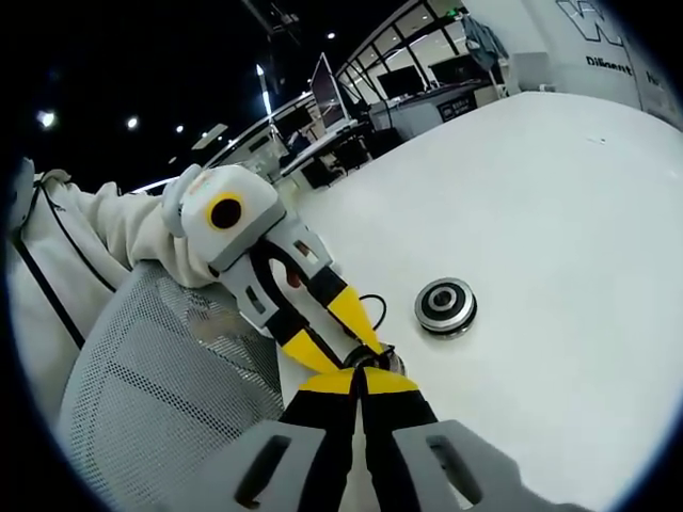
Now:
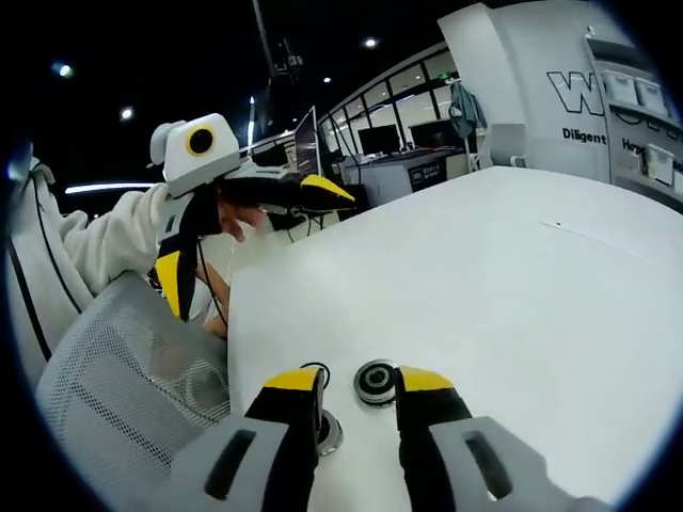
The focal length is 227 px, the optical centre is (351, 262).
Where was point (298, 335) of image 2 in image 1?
[347, 270]
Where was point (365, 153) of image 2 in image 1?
[390, 97]
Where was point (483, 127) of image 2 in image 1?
[505, 57]
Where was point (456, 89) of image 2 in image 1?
[467, 22]
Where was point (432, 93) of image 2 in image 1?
[444, 30]
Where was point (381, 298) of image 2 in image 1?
[433, 219]
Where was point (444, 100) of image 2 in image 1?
[459, 37]
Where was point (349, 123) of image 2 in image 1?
[366, 72]
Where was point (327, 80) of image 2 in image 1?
[331, 36]
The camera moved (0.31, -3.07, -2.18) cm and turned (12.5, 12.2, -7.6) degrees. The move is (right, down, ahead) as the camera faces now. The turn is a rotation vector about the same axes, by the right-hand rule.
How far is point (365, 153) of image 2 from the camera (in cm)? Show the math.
Match in image 1: (390, 97)
Lens distortion: too large to triangulate
Estimated depth ≈ 253.3 cm
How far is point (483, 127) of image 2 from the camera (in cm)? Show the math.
Match in image 1: (505, 57)
Lens distortion: too large to triangulate
Estimated depth ≈ 172.2 cm
